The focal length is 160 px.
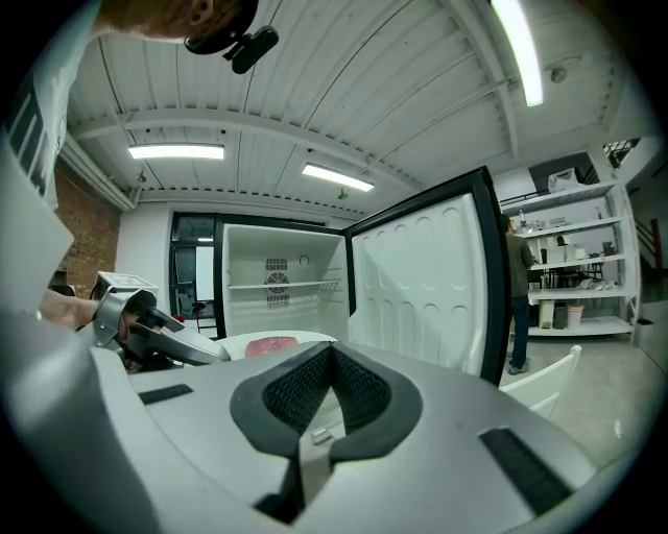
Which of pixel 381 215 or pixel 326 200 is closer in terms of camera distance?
pixel 381 215

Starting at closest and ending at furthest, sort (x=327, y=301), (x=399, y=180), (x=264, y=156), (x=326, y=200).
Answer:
(x=327, y=301)
(x=264, y=156)
(x=399, y=180)
(x=326, y=200)

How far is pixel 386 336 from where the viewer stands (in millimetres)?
387

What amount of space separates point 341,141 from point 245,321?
2470 millimetres

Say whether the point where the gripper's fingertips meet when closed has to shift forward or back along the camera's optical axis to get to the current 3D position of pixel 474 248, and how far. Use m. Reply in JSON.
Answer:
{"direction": "forward", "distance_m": 0.105}

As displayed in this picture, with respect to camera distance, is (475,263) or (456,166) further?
(456,166)

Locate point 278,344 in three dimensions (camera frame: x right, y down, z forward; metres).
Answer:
(-0.063, 0.095, 0.172)

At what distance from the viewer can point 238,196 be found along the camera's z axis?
10.023 ft

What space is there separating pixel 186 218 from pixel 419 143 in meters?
4.85

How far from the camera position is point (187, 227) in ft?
9.39

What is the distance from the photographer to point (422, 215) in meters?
0.30

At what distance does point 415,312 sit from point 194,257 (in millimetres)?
4226

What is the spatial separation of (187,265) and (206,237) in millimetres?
784

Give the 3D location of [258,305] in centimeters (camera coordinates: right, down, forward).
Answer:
(-28.0, 15.3, 56.9)

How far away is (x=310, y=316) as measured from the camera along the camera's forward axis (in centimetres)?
68.8

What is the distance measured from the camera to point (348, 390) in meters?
0.08

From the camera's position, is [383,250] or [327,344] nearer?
[327,344]

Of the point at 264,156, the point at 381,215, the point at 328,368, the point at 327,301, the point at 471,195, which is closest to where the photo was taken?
the point at 328,368

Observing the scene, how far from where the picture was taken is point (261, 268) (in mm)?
591

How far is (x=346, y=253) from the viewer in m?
0.55

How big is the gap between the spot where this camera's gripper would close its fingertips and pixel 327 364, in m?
0.02

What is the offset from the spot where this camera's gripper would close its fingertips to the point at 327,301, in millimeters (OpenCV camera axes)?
(-8, 97, 534)

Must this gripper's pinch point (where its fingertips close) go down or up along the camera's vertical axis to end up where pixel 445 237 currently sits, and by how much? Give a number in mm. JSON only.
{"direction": "up", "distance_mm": 107}

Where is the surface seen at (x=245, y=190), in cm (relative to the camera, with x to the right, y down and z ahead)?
(-181.2, -160.9, 294.4)

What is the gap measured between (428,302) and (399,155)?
9.290 ft

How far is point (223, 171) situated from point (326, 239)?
2.92 m

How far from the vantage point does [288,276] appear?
0.65 metres
